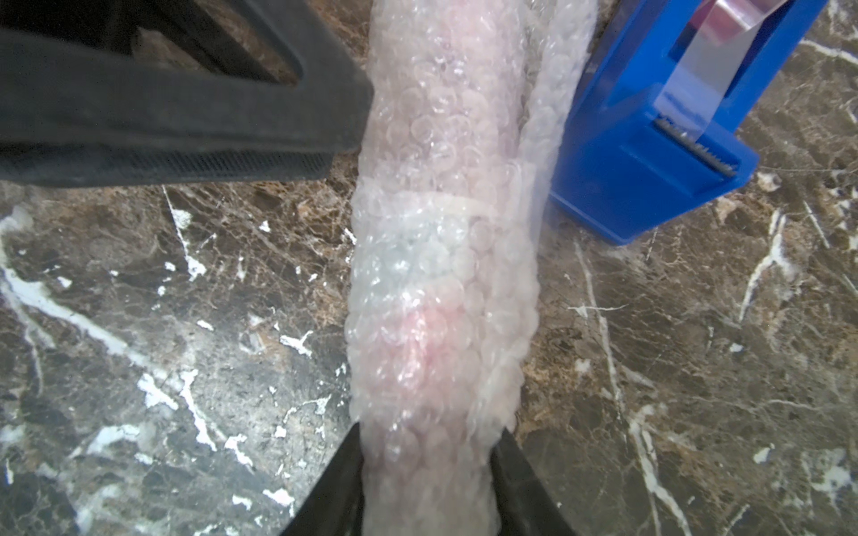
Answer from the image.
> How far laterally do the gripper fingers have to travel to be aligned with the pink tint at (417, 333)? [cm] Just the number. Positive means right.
-0.3
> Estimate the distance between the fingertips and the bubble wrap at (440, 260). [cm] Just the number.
5.3
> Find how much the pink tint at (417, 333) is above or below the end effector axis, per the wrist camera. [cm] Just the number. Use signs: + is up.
3.7
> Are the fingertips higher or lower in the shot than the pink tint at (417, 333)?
lower
